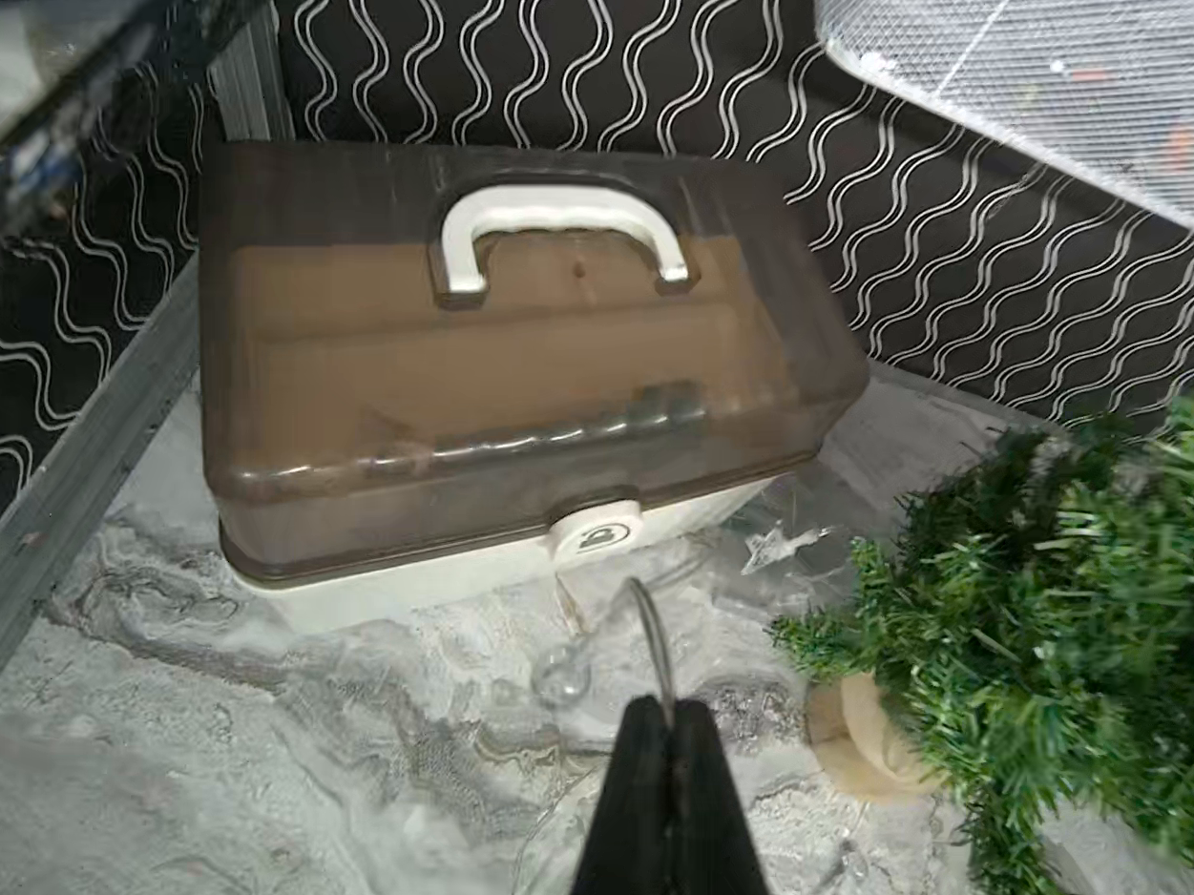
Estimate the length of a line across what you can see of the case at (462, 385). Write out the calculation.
True size ≈ 30.5 cm
Edges: (201, 385), (866, 385)
Size in pixels = 866 − 201 = 665 px
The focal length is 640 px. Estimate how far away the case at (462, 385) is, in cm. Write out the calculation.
Distance from the camera = focal length × true size ÷ size in pixels = 640 × 30.5 ÷ 665 = 29.4 cm
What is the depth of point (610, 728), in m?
0.421
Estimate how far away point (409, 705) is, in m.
0.390
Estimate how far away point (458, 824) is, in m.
0.368
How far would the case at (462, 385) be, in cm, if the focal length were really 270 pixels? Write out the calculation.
Distance from the camera = focal length × true size ÷ size in pixels = 270 × 30.5 ÷ 665 = 12.4 cm
